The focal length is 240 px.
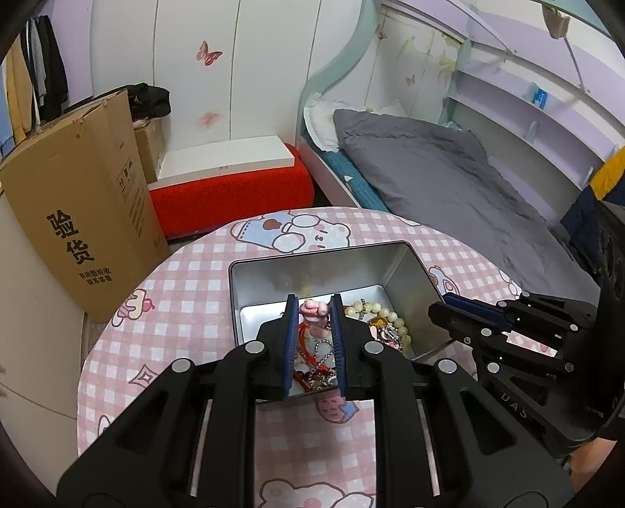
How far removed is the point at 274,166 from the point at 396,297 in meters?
0.958

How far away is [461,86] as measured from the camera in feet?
4.159

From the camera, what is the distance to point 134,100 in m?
0.594

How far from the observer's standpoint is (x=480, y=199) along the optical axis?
82.6 centimetres

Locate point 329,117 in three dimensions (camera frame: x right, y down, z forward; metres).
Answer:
(0.077, -0.630, 1.120)

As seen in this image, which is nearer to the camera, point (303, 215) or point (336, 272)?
point (336, 272)

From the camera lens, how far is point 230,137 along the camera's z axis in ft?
3.805

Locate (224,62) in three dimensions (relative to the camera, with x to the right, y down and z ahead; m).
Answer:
(-0.427, -0.842, 0.854)

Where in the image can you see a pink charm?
(313, 309)

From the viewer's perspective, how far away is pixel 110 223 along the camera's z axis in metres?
0.503

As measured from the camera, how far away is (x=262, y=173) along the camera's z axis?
102.0 cm

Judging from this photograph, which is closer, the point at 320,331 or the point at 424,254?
the point at 320,331

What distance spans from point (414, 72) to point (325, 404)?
171.3 cm

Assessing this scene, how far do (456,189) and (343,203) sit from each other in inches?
18.66

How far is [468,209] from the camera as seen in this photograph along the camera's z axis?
2.484 feet

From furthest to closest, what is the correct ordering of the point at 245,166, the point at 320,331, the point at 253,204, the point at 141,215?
the point at 253,204 > the point at 245,166 > the point at 141,215 > the point at 320,331

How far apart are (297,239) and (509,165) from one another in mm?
1633

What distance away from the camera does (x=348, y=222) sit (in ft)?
0.969

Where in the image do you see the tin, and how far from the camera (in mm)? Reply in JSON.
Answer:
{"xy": [406, 273], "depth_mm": 196}
